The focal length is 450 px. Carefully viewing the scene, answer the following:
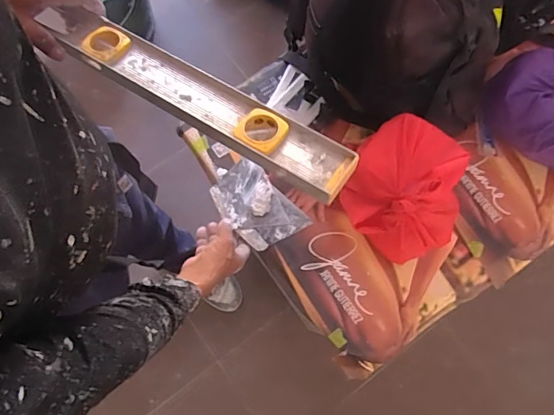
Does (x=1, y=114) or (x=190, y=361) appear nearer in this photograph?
(x=1, y=114)

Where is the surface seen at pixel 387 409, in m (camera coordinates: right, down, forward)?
(0.332, 0.609, 1.388)

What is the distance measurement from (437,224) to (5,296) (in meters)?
0.551

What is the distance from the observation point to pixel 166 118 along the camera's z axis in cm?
145.0

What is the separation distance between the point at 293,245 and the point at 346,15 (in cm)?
37.9

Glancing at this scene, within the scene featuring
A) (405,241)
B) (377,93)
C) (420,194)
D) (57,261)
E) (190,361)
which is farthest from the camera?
(190,361)

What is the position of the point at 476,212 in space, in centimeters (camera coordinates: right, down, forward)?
(35.3, 0.8, 81.0)

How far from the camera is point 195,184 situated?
1499mm

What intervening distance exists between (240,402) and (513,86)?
3.734 ft

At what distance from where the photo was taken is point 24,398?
297mm

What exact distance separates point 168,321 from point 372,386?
42.10 inches

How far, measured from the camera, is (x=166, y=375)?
140.8 centimetres

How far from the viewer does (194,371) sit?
4.618 feet

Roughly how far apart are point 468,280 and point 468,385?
858 millimetres

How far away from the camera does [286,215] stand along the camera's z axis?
788 millimetres

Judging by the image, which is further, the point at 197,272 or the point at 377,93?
the point at 377,93

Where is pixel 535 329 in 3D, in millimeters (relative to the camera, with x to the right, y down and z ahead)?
(868, 411, 1548)

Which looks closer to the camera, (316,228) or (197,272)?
(197,272)

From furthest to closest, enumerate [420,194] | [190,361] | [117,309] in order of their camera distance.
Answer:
[190,361] > [420,194] > [117,309]

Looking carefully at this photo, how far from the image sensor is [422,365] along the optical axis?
1.450m

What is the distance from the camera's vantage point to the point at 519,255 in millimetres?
799

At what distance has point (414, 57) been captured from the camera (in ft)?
2.024

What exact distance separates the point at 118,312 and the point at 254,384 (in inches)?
40.55
